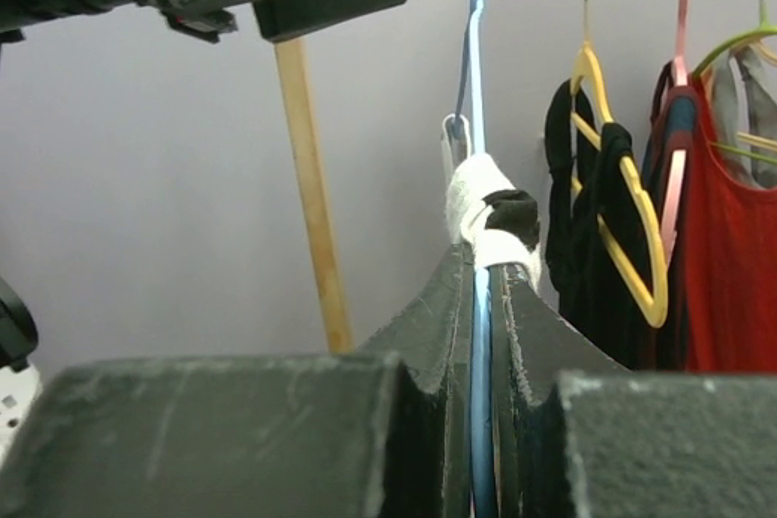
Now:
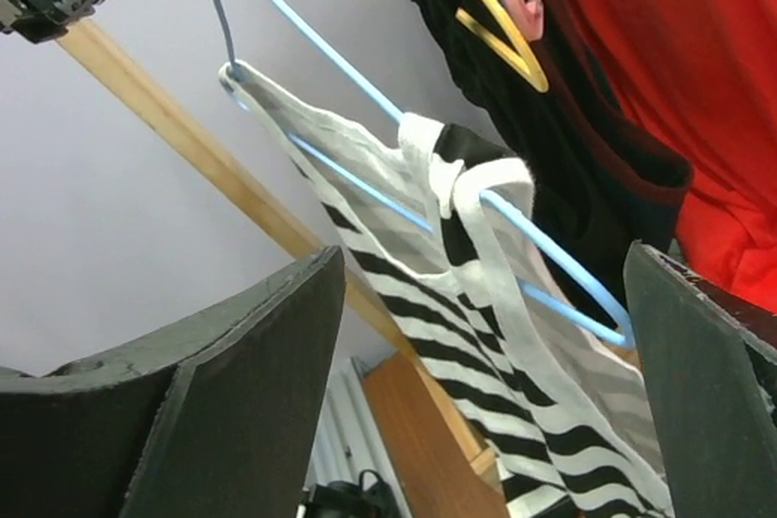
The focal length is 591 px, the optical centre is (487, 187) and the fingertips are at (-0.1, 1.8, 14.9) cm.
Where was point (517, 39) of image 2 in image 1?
[659, 272]
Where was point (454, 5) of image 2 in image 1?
[600, 205]
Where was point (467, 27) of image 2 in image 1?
[598, 228]
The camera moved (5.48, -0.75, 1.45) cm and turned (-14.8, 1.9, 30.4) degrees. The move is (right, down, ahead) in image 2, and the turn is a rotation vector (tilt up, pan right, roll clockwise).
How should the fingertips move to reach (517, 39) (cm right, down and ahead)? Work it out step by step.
Match in image 1: (659, 272)
Lens distortion: small
With the camera's turn undone = (659, 272) rotated by (14.8, -1.9, -30.4) degrees = (621, 31)
Parallax in x = 621 − 517 = 104 px
Pixels from centre = 621 − 487 = 134 px
Depth = (focal length × move right − pixels from centre × move ahead) ÷ parallax = (591 × 5.48 − 134 × 1.45) ÷ 104 = (3238.68 − 194.3) ÷ 104 = 3044.38 ÷ 104 = 29.3 cm
Right of the camera = (x − centre x) × depth ÷ focal length = (517 − 487) × 29.3 ÷ 591 = 1.5 cm
Down from the camera = (y − centre y) × depth ÷ focal length = (39 − 187) × 29.3 ÷ 591 = -7.3 cm
From the fingertips = (right, down, depth) − fingertips = (1.5, -7.3, 29.3) − (-0.1, 1.8, 14.9) = (1.6, -9.1, 14.4) cm
Between the fingers? no
